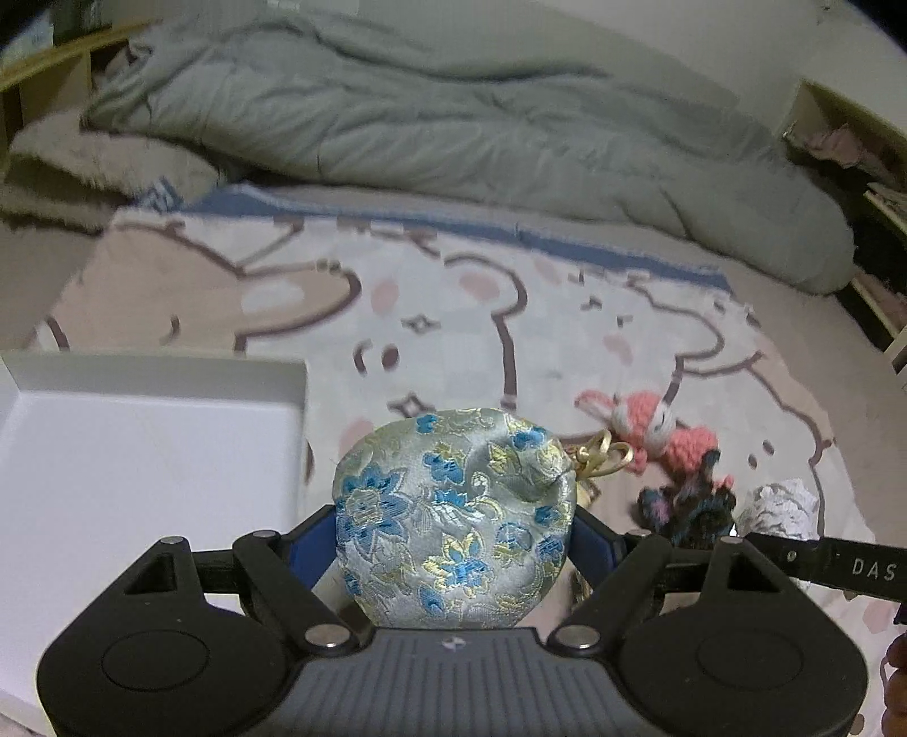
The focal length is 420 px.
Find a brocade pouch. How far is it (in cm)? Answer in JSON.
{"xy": [454, 522], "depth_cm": 12.2}
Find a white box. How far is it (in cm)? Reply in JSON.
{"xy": [142, 471], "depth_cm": 24.7}
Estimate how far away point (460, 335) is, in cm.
39.6
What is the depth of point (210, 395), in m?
0.293
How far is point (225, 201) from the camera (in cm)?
43.1
